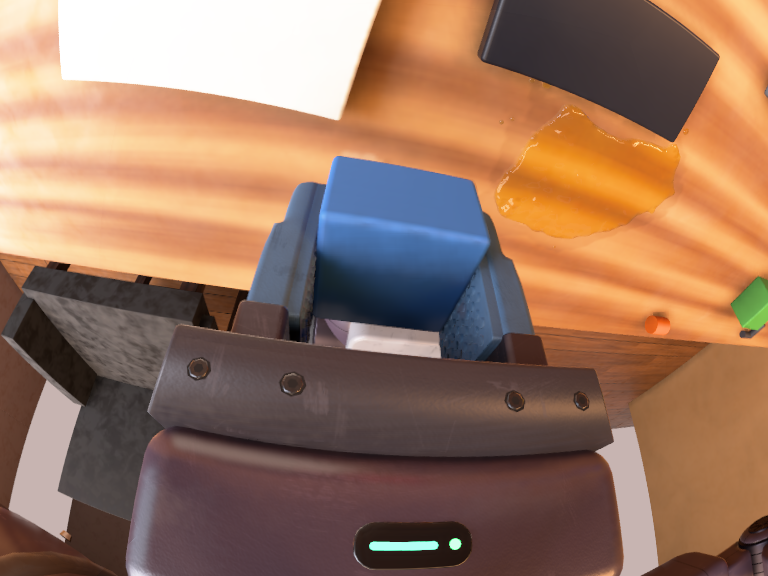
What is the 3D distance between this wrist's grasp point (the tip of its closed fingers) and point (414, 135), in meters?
0.056

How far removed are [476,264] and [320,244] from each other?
1.67 inches

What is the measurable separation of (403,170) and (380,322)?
0.161ft

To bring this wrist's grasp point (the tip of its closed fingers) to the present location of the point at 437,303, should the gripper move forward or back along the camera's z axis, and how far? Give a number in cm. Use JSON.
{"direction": "back", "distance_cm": 1.9}

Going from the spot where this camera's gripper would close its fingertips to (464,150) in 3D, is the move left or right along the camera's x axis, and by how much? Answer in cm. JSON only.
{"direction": "right", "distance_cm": 3.6}

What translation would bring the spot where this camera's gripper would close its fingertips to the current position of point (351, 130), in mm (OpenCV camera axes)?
(-16, -51, 21)

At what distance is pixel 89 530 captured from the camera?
197.3 cm

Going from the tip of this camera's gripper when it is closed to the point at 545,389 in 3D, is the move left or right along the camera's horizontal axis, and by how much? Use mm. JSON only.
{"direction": "right", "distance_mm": 33}

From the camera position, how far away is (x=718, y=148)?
13.5cm

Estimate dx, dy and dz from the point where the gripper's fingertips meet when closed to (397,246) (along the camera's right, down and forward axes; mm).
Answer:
(2, 8, -37)

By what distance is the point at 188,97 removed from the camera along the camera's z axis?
0.133 meters

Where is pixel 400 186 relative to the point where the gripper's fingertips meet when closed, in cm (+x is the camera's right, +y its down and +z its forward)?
(0.3, -0.9, -3.2)

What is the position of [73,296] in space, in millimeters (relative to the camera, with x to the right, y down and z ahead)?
(-743, 20, 648)

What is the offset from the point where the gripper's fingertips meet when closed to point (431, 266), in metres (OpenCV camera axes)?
(0.012, 0.013, -0.032)

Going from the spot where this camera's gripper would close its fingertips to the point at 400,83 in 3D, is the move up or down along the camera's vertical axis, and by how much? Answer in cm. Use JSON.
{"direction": "up", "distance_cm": 6.5}

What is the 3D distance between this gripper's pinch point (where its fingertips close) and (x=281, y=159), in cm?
7.3

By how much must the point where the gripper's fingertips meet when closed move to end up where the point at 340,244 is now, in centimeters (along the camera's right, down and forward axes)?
(-1.2, 0.8, -3.8)

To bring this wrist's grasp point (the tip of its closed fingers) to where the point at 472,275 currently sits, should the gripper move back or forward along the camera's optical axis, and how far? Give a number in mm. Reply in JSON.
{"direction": "back", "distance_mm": 29}

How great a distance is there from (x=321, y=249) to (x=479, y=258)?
4.2 cm

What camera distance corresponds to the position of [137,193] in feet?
0.565
